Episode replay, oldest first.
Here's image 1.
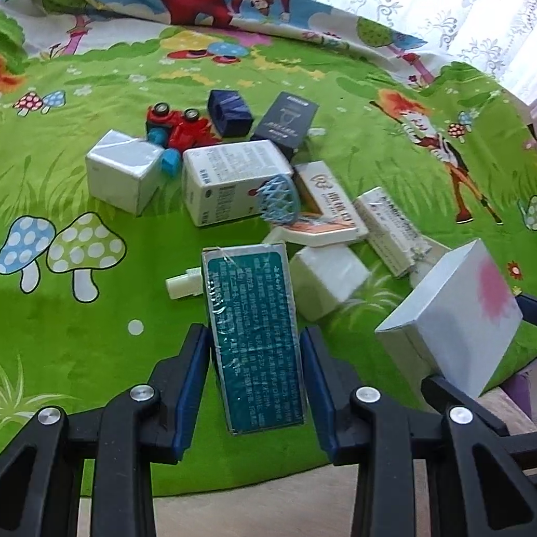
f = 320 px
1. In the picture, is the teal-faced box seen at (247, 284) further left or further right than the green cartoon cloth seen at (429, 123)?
left
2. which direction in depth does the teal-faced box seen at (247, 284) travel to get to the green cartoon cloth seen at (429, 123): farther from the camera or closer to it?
farther
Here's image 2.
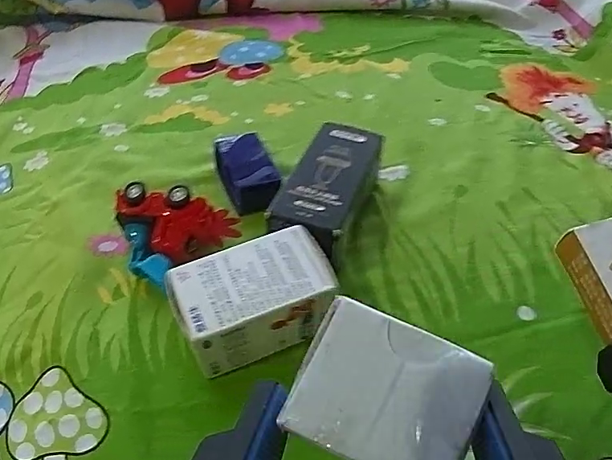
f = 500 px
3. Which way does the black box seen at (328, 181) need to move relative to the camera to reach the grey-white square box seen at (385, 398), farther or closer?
closer
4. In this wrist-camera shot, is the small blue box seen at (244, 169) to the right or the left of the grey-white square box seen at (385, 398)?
left
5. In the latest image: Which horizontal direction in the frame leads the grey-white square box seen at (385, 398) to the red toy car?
left
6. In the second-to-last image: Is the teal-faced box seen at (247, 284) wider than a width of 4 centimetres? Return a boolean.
False
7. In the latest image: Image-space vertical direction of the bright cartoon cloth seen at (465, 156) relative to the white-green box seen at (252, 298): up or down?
up
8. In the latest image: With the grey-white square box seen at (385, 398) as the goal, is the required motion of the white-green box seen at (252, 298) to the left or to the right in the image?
right
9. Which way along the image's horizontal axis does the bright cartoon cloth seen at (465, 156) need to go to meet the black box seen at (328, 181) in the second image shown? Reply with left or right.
left
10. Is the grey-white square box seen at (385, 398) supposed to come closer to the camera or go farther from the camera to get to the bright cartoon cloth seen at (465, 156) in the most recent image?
farther
